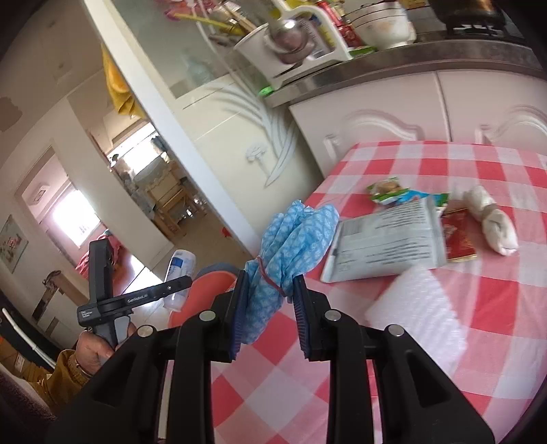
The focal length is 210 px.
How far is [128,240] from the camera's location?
1.99 m

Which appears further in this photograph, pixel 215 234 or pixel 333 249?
pixel 215 234

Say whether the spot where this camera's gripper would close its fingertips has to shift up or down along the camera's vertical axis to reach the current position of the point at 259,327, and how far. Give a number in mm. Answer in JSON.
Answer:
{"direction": "down", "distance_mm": 23}

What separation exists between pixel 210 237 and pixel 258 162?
1487mm

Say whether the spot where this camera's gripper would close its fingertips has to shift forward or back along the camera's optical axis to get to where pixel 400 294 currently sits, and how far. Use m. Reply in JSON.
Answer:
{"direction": "forward", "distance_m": 0.020}

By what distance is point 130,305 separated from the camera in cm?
19.6

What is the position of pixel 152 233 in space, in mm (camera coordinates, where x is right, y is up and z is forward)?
(-1379, -128, 2160)

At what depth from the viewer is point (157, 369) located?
5.2 cm

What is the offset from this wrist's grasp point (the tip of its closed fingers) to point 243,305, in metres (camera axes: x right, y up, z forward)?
(-0.015, -0.005, -0.031)

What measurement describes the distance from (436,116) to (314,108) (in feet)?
1.01

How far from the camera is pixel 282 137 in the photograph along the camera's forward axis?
63.1 cm

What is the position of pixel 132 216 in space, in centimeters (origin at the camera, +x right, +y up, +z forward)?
(-154.4, 6.9, 197.9)

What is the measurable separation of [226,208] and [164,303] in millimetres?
308

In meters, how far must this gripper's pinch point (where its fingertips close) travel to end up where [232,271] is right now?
0.51

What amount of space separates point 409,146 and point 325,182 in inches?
8.11

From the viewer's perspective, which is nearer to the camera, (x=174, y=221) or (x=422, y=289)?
(x=422, y=289)

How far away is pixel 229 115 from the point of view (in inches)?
20.82

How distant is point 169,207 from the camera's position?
2242 mm

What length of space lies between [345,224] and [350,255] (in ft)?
0.17

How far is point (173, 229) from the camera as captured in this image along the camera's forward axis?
8.025ft

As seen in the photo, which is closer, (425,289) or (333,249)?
(425,289)

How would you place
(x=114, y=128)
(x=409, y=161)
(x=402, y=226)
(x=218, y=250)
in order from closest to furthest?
(x=402, y=226) → (x=409, y=161) → (x=218, y=250) → (x=114, y=128)

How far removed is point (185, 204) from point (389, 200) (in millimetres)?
2611

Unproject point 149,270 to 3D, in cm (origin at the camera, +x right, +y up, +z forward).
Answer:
(-147.1, -58.0, 218.4)

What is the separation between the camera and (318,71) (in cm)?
37.4

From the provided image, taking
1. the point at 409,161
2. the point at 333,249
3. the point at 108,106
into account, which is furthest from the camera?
the point at 108,106

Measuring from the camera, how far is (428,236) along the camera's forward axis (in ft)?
0.56
